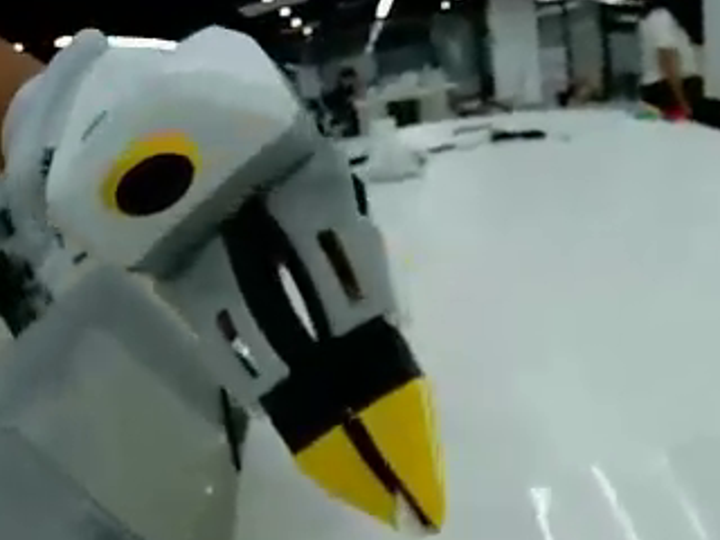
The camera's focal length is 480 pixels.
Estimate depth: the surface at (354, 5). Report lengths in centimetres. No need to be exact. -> 440 cm
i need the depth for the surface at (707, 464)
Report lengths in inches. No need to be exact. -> 8 in
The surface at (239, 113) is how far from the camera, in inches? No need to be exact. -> 5 in
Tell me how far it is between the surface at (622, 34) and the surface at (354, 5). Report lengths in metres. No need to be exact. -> 2.57 m
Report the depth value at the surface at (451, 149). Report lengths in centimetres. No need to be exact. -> 109 cm
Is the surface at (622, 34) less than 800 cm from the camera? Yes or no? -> yes
